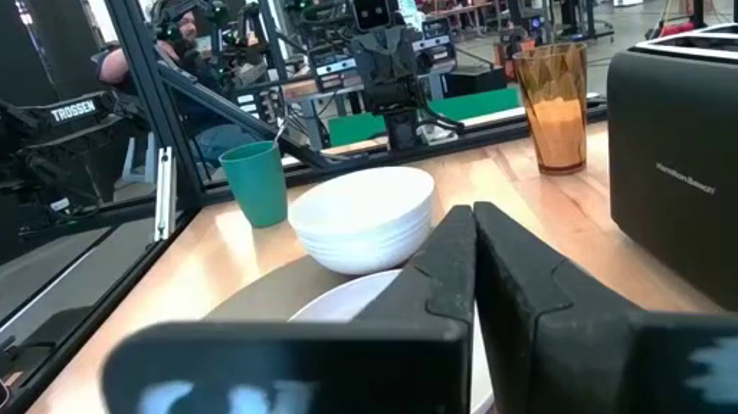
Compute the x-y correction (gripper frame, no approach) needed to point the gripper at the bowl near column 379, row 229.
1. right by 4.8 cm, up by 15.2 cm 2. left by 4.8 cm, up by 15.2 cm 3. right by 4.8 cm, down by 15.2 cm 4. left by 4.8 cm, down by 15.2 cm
4. left by 4.8 cm, down by 15.2 cm
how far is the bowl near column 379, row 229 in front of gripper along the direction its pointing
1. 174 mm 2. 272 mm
2. 272 mm
